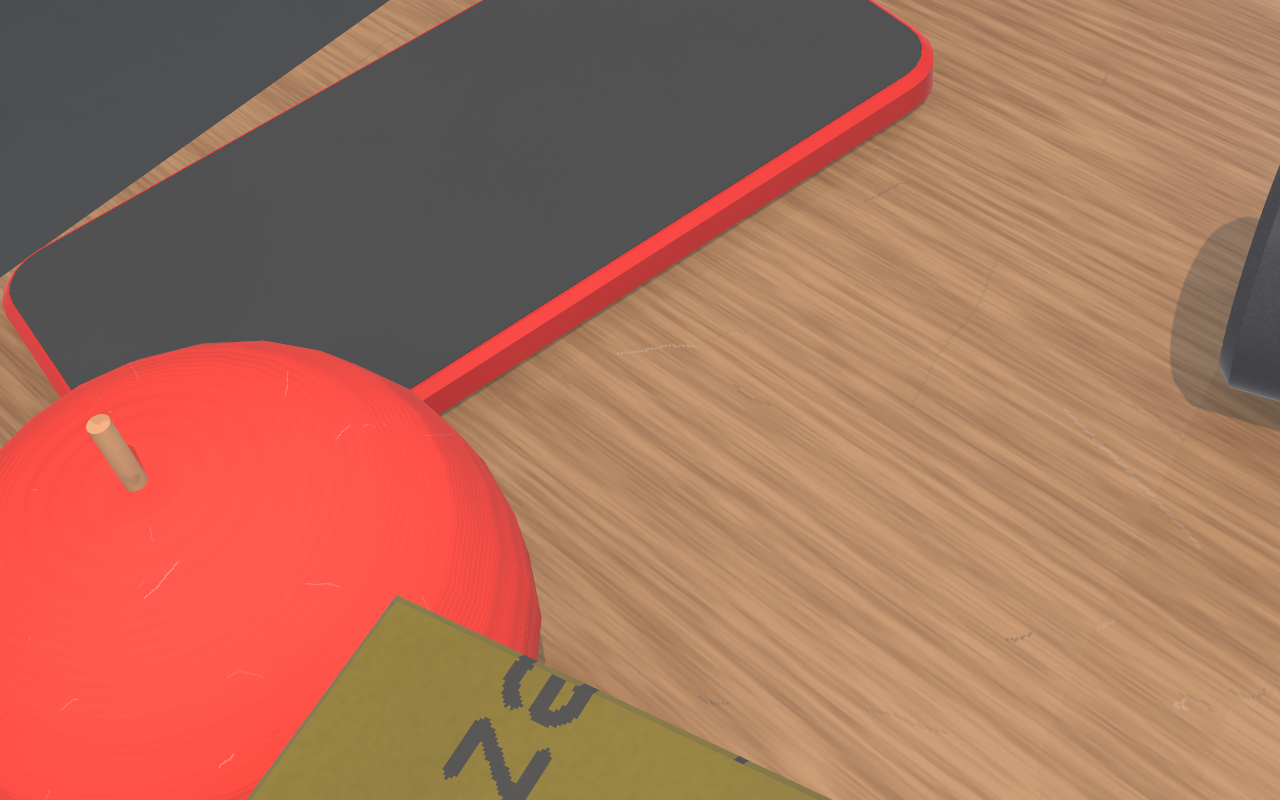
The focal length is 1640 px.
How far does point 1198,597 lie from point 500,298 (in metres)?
0.114

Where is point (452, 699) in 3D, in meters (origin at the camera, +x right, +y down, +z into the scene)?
(-0.016, 0.025, 0.136)

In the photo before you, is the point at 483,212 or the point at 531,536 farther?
the point at 483,212

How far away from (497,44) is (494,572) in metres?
0.144

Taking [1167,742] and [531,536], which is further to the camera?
[531,536]

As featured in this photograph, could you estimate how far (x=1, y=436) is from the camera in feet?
0.882

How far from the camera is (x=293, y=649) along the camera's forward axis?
0.165 meters

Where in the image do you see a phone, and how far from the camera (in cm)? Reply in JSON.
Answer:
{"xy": [475, 187], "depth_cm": 27.8}

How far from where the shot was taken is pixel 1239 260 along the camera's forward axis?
10.09 inches

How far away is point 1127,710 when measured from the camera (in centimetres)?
21.3

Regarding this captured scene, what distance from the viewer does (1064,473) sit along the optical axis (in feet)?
0.777

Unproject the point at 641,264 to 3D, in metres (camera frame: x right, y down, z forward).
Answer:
(0.000, -0.022, 0.265)

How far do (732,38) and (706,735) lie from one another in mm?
132

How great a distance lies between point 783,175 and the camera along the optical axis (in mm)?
274

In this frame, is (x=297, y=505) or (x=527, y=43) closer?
(x=297, y=505)

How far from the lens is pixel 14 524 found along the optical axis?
0.173 meters

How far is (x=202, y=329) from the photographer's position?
0.266 m

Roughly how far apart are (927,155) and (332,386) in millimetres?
132
